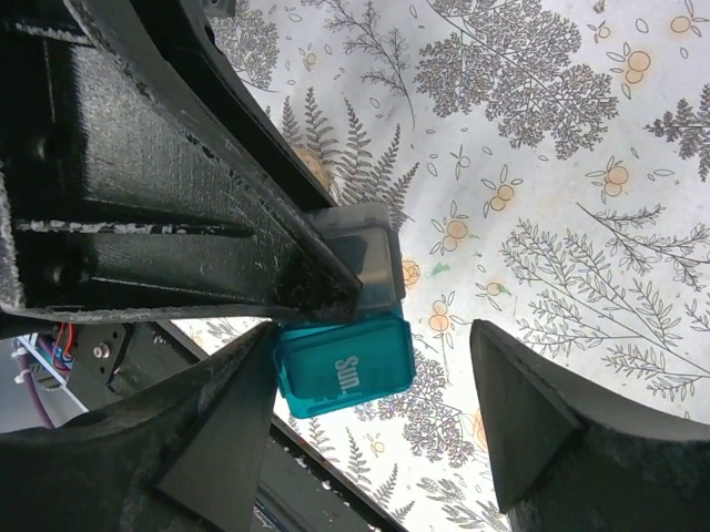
The spot at (560, 212) is at a depth of 27.1 cm.
The spot at (609, 94) sits 25.4 cm from the camera.
The image puts the spot at (454, 216) at a depth of 29.8 cm.
The distance from the camera to the spot at (518, 185) is 28.0 cm.
